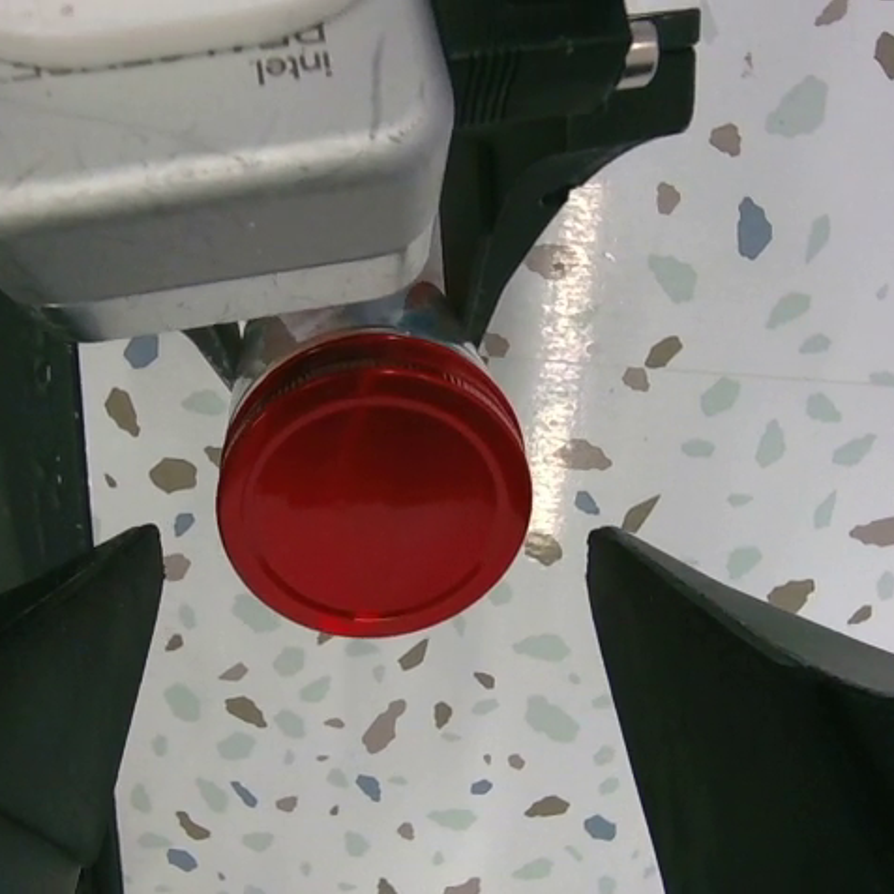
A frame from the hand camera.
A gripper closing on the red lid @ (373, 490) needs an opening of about 6 centimetres.
